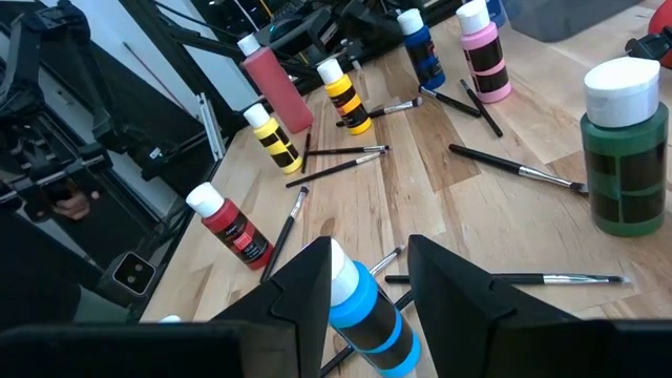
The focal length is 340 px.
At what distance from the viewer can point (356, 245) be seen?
307mm

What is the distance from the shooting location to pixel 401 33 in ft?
1.372

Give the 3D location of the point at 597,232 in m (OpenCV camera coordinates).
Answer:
(0.158, 0.027, 0.209)

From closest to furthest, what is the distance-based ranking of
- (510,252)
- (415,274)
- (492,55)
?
(415,274), (510,252), (492,55)

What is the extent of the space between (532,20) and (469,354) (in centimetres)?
46.4

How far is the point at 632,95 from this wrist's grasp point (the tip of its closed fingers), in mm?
138

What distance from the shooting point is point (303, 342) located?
6.3 cm

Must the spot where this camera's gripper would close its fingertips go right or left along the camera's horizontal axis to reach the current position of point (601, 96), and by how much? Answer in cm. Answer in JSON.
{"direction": "right", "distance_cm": 10.9}

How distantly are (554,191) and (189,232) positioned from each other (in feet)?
1.532

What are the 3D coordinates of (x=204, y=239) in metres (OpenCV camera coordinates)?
(-0.190, 0.069, 0.465)

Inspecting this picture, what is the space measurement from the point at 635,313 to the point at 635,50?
0.211m

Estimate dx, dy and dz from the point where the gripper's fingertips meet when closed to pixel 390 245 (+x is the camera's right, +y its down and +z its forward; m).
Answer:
(0.029, 0.029, 0.178)

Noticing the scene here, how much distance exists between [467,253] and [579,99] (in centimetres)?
18.8

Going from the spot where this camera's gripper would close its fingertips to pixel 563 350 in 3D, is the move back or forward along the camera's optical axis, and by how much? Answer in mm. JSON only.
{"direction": "back", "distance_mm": 67}

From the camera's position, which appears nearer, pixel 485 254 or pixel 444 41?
pixel 485 254

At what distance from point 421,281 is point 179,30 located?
28.44 inches

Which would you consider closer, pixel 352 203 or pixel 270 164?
pixel 352 203

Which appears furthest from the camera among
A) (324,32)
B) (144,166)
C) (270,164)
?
(144,166)

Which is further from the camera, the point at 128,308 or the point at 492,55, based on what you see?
the point at 128,308

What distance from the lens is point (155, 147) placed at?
0.839 m

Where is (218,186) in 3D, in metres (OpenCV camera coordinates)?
(-0.212, -0.005, 0.580)

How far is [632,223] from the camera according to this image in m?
0.190

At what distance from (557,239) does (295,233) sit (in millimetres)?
242

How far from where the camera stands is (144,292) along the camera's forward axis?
1.371 feet

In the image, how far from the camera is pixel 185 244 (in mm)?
483

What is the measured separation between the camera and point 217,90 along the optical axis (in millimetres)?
779

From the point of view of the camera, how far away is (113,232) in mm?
2508
